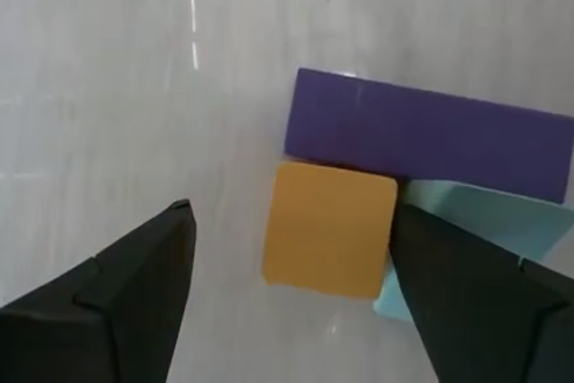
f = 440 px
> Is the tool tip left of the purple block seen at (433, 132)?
Yes.
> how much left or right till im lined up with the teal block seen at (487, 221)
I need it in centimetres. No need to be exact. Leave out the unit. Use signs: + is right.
+5
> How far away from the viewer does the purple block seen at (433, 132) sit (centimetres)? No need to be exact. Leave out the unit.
12
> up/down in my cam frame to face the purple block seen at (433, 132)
up
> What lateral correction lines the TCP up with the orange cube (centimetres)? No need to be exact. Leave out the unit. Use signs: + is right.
+1
